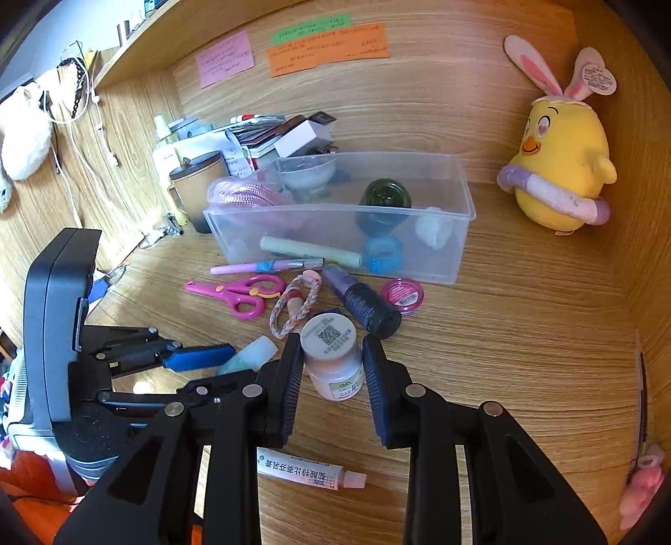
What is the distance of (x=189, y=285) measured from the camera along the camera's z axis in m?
0.276

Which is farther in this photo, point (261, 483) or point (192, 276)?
point (192, 276)

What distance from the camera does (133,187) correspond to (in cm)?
38.8

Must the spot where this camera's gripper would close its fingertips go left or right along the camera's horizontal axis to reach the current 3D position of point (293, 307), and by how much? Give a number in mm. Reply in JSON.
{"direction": "left", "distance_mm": 31}

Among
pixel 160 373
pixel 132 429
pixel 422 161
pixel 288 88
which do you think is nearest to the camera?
pixel 132 429

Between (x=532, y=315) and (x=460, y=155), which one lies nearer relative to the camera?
(x=532, y=315)

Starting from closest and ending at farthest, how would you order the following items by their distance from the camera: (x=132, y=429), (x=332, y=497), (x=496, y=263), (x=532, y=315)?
(x=132, y=429), (x=332, y=497), (x=532, y=315), (x=496, y=263)

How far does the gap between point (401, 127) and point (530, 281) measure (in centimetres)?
29.8

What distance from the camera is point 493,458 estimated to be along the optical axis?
4.3 centimetres

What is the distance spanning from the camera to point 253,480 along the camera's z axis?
46mm

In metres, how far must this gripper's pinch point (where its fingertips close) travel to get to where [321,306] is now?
0.098

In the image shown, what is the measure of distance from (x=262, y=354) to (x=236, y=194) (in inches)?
5.76

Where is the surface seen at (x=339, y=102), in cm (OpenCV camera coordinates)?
(1.4, -28.9, 35.5)

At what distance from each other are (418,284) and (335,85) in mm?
349

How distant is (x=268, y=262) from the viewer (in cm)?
25.6

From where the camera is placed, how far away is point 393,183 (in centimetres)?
19.8

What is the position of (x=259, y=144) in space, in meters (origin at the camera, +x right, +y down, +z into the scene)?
(-0.112, -0.211, 0.360)

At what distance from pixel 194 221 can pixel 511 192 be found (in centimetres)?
46.9

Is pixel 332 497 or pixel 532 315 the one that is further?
pixel 532 315

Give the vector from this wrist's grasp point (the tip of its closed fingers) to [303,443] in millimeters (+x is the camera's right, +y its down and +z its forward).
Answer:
(-18, 67, 10)

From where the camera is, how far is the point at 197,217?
356 mm

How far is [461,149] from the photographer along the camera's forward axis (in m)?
0.335

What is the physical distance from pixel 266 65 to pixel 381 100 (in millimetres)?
220

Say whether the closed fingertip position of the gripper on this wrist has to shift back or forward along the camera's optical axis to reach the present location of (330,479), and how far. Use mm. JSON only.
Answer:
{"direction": "back", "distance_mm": 22}

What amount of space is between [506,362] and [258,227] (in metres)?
0.243

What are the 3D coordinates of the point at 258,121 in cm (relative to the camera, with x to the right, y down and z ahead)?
(-10.8, -23.5, 32.7)

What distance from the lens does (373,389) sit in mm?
85
